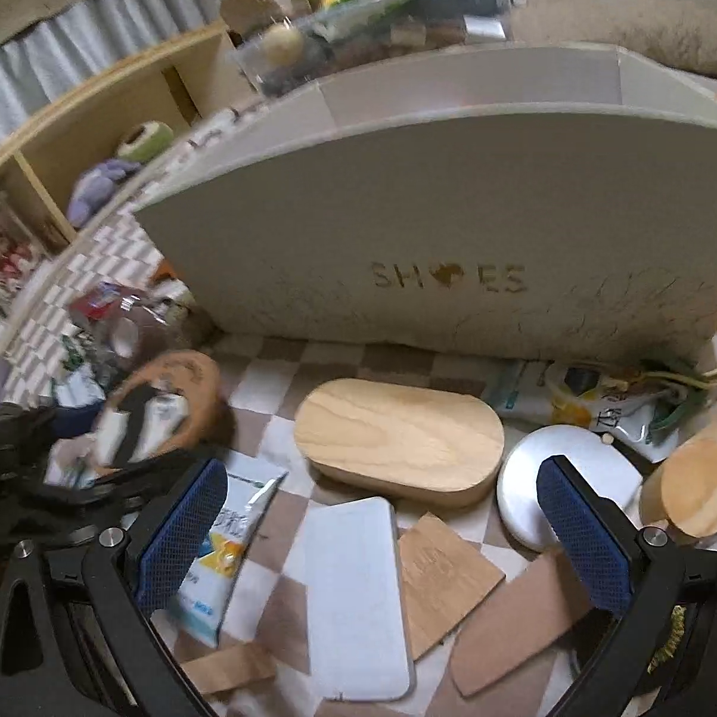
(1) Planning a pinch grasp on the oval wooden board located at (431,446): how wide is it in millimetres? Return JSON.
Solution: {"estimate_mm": 46}
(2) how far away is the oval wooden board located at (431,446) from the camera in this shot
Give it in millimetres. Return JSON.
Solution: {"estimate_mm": 138}
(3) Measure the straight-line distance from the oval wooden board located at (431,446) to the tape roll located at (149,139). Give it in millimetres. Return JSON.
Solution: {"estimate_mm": 986}
